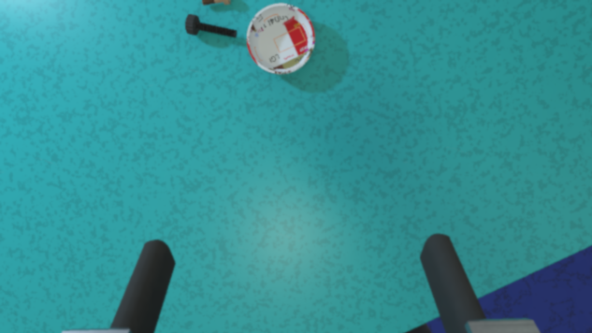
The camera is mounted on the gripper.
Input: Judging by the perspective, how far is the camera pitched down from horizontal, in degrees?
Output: 84
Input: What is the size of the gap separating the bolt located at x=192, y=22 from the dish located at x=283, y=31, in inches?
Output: 0.5
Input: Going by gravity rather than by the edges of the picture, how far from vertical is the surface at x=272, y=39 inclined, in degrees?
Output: 90
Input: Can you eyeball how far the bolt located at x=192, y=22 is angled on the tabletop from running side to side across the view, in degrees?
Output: 13
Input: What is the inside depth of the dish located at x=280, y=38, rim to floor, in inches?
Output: 0.6
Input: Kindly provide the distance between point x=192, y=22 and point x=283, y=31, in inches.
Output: 3.6
